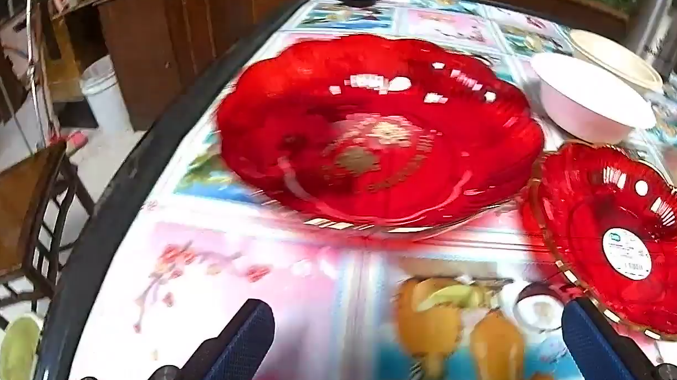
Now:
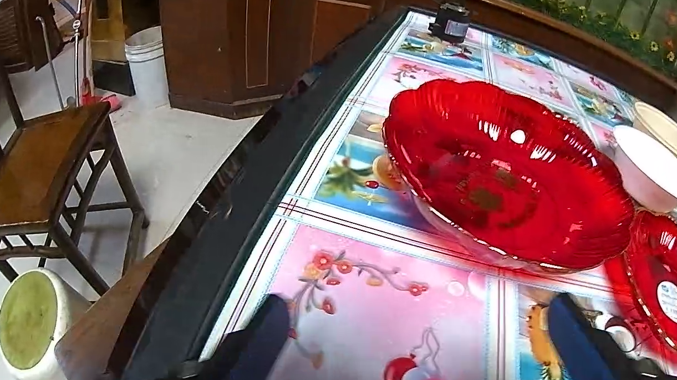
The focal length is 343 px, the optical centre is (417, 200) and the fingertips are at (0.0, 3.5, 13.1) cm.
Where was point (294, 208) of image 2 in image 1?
[153, 206]
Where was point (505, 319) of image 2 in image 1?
[363, 300]
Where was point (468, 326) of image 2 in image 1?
[312, 311]
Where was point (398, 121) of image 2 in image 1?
[247, 95]
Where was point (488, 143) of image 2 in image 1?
[368, 98]
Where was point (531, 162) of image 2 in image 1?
[421, 109]
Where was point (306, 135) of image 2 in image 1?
[180, 131]
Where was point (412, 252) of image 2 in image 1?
[259, 233]
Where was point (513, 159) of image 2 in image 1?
[399, 110]
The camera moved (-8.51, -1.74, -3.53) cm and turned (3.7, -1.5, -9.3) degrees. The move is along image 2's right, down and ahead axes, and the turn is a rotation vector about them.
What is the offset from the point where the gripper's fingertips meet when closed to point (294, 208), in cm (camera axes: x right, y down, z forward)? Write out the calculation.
In image 1: (153, 206)
Lens distortion: too large to triangulate
Depth: about 21.5 cm
Right of the camera: about -8.1 cm
Down from the camera: about 0.5 cm
Offset = (right, down, depth) - fingertips = (-8.1, 0.5, 21.5) - (0.0, 3.5, 13.1) = (-8.1, -3.0, 8.4) cm
Between the fingers? no
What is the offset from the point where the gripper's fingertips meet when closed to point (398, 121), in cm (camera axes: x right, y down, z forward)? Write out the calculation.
In image 1: (247, 95)
Lens distortion: too large to triangulate
Depth: about 25.2 cm
Right of the camera = (x - centre x) * depth / focal length = (398 - 417) * 25.2 / 343 = -1.4 cm
Down from the camera = (y - centre y) * depth / focal length = (121 - 200) * 25.2 / 343 = -5.8 cm
Offset = (right, down, depth) - fingertips = (-1.4, -5.8, 25.2) - (0.0, 3.5, 13.1) = (-1.4, -9.3, 12.1) cm
Between the fingers? no
